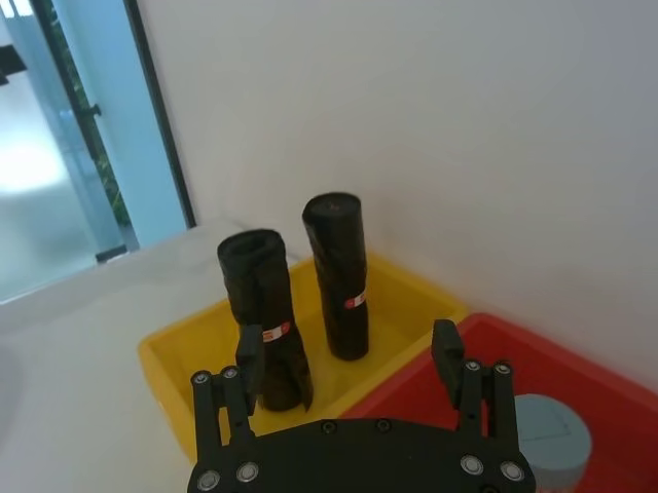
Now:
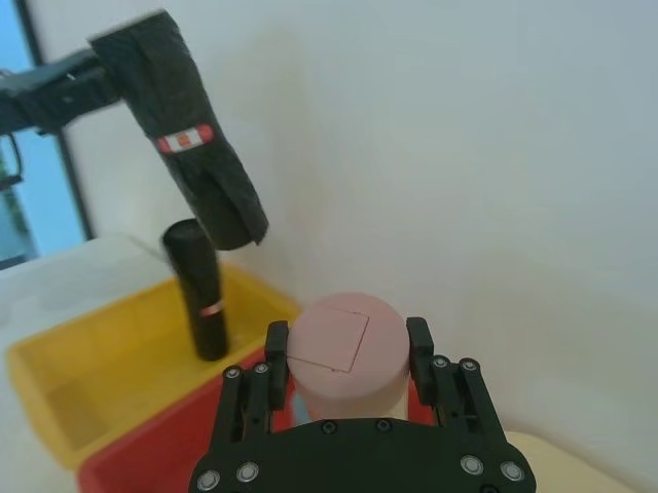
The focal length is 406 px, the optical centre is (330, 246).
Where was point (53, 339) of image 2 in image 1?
[183, 333]
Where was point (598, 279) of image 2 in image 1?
out of view
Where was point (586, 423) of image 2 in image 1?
out of view
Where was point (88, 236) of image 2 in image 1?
[191, 223]
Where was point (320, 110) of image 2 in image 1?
[519, 34]
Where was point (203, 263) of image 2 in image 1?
[350, 245]
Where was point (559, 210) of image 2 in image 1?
out of view
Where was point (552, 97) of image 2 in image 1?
out of view
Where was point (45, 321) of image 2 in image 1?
[164, 312]
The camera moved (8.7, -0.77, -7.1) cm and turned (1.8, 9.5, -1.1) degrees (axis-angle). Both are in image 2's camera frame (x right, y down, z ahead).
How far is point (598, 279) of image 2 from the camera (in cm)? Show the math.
Match in image 1: out of view, so can't triangulate
Depth by eye ≈ 24.1 cm
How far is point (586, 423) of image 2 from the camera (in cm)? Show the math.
Match in image 1: out of view, so can't triangulate
Depth by eye ≈ 27.6 cm
